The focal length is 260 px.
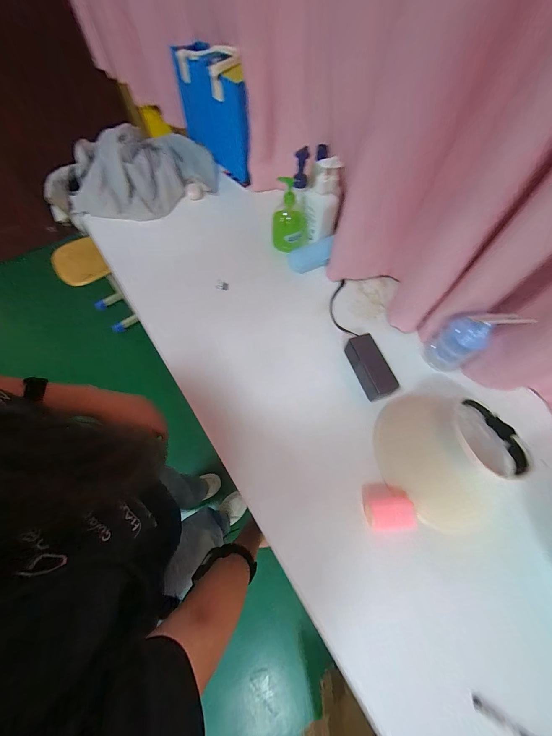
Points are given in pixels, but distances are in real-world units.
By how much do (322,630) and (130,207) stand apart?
3.626ft

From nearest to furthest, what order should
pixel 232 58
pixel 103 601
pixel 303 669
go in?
pixel 103 601 < pixel 232 58 < pixel 303 669

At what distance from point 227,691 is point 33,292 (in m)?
2.276

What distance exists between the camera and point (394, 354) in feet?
2.027

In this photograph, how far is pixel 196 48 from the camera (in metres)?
0.707

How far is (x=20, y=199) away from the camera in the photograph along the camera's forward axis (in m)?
1.253

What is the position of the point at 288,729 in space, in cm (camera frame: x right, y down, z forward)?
(4.5, 127.3, 92.9)

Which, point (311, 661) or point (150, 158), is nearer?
point (150, 158)

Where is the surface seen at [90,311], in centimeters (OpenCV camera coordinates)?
(-125.9, -38.5, 178.9)

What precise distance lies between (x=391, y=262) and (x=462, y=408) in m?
0.371

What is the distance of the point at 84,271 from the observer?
4.487 ft

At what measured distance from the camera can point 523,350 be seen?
1.553 ft

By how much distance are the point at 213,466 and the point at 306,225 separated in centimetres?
116.1

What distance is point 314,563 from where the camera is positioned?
0.461m

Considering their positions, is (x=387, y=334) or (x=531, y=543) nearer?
(x=531, y=543)

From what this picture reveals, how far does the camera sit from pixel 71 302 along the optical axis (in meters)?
1.750

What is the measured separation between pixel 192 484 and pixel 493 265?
131.6cm

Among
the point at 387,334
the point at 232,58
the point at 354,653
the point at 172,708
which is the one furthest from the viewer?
the point at 232,58

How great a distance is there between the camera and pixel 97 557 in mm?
312

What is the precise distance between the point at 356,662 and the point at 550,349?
1.920 ft

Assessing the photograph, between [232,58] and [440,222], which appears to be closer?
[440,222]

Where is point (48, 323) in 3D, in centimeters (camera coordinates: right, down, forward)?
(-154.9, -30.1, 179.3)

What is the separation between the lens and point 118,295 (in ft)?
5.727
